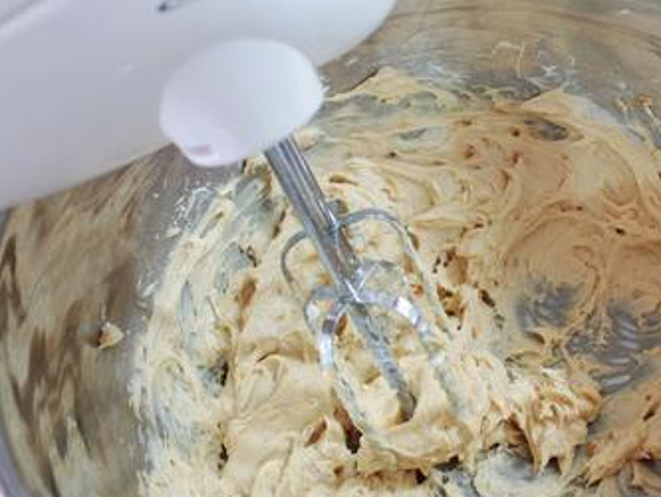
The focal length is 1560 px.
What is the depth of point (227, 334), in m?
0.590
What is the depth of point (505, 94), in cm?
61.6
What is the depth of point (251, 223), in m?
0.608
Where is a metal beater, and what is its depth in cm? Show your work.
Pixel: (358, 289)
Endpoints: (282, 142), (413, 412)
Span in pixels = √((413 - 282)² + (412 - 142)²) = 300 px
Physical span ≈ 10.5 cm
Depth = focal length · physical span / span in pixels = 1560 · 10.5 / 300 = 54.6 cm
